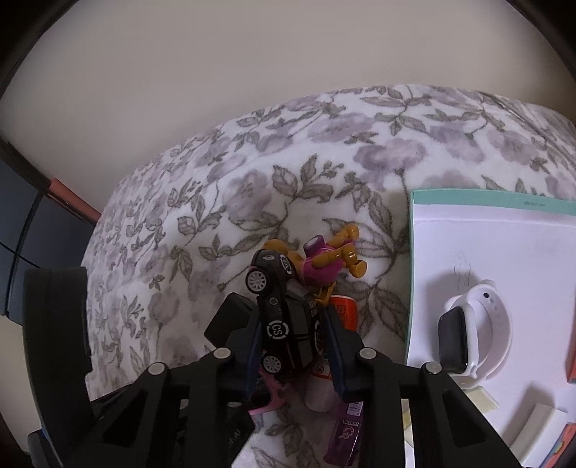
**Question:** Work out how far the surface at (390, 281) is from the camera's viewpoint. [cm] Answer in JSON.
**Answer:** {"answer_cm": 14.1}

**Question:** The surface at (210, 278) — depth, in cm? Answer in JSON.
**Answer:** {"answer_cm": 20.8}

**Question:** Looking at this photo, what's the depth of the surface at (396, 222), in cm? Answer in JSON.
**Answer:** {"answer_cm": 15.5}

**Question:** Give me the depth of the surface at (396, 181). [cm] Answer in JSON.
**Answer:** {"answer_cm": 16.8}

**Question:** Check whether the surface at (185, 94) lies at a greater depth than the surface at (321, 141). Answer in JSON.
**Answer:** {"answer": true}

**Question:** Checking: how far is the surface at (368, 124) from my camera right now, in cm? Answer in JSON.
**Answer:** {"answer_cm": 20.9}

